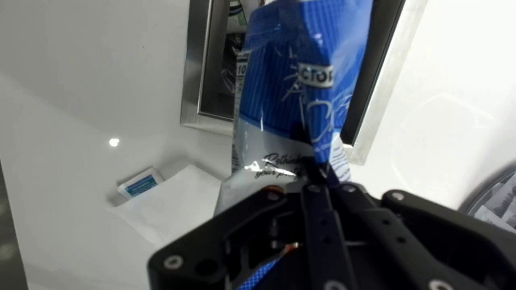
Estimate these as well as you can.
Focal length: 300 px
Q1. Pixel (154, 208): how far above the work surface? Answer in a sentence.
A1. It's 1.5 centimetres up.

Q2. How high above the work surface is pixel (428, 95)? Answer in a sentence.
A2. It's 0.0 centimetres up.

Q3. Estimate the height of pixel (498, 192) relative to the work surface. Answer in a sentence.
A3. Its height is 1.8 centimetres.

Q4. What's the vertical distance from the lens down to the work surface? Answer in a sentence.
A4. The camera is at 26.8 centimetres.

